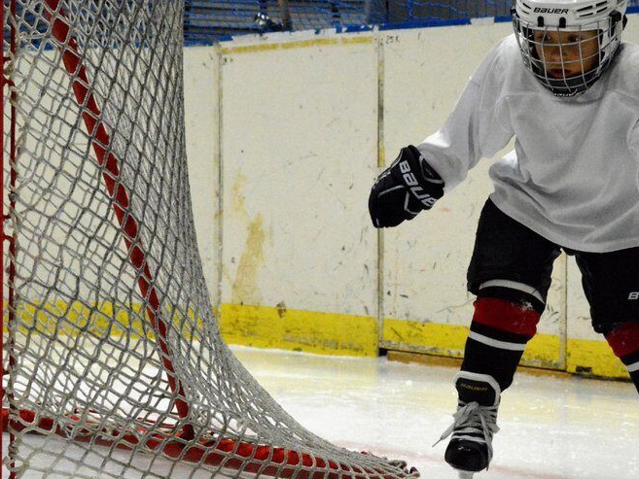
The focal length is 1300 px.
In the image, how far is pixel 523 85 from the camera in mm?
2674

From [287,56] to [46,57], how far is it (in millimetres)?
3212

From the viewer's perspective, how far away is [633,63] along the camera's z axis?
2.62 m

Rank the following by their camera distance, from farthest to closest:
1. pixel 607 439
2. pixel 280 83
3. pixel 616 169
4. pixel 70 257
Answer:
1. pixel 280 83
2. pixel 607 439
3. pixel 616 169
4. pixel 70 257

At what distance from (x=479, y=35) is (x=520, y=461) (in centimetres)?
207

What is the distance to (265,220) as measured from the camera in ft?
17.6

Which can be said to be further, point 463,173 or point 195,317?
point 463,173

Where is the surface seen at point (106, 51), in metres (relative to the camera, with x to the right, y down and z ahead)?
(-0.35, -0.31, 2.14)

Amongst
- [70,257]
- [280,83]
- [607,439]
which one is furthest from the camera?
[280,83]

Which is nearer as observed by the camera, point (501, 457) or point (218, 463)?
point (218, 463)

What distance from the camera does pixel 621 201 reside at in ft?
8.69

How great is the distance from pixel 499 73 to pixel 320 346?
2602mm

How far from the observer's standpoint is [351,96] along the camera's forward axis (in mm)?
5057

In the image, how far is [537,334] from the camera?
467 cm

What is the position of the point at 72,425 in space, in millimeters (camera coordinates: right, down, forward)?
(-409, 308, 2150)

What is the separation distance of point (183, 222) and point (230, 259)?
313cm

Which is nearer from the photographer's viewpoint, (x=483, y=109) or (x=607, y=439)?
(x=483, y=109)

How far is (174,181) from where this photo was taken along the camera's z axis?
2.33 m

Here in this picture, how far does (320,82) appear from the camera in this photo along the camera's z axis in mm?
5150

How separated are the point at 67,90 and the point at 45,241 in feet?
0.83

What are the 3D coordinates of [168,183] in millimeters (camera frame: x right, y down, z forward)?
(-267, -100, 2307)

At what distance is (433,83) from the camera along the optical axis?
4801mm

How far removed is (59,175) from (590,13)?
1.08m
